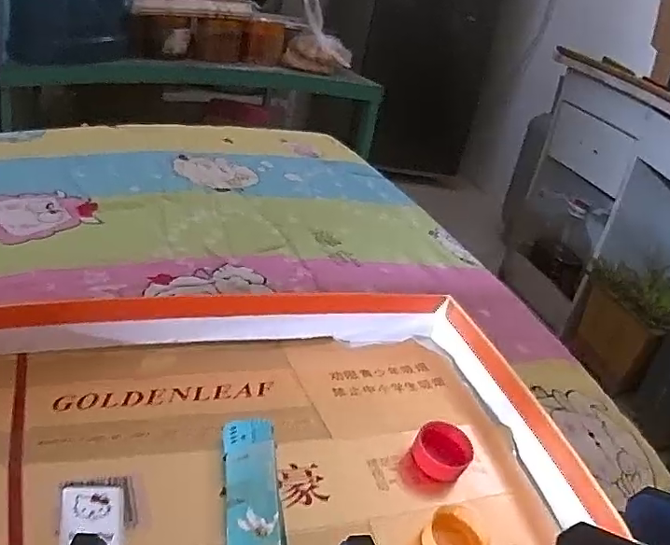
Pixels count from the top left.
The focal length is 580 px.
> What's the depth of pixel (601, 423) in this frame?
35.5 cm
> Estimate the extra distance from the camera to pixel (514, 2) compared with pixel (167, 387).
201.0 cm
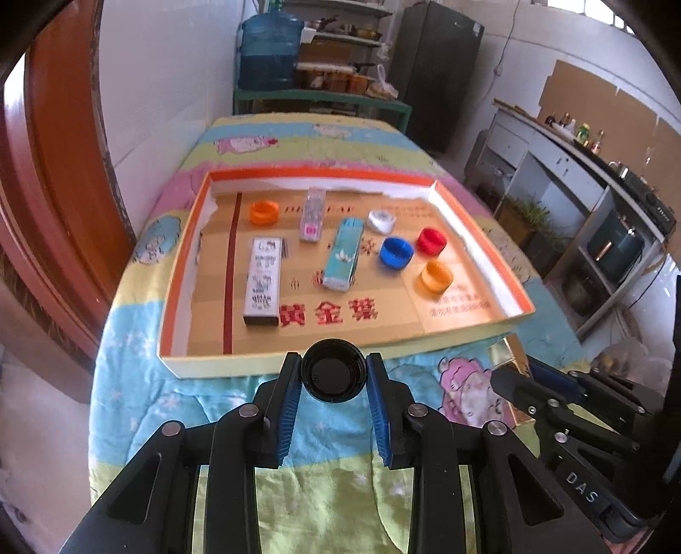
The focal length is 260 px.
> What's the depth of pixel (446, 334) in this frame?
16.9 cm
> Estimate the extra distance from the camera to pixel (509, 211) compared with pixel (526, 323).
93.3 cm
